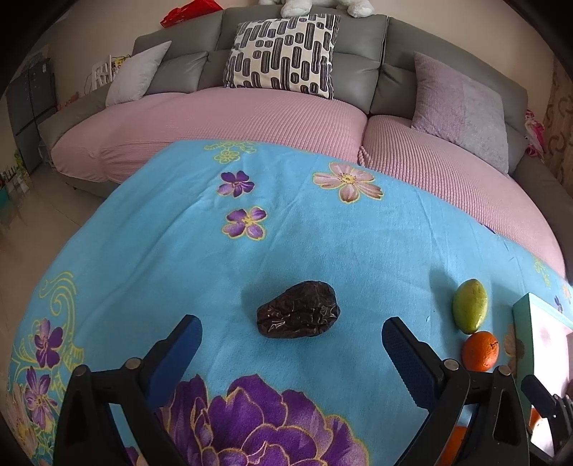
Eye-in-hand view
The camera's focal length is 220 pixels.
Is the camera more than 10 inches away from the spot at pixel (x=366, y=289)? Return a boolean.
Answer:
false
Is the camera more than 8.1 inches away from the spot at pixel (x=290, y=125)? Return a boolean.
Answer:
true
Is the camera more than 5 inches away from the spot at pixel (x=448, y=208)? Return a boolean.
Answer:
true
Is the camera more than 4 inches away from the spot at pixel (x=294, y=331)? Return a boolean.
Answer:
true
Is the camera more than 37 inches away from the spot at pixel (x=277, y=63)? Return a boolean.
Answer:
false
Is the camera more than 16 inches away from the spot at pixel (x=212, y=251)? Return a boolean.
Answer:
false
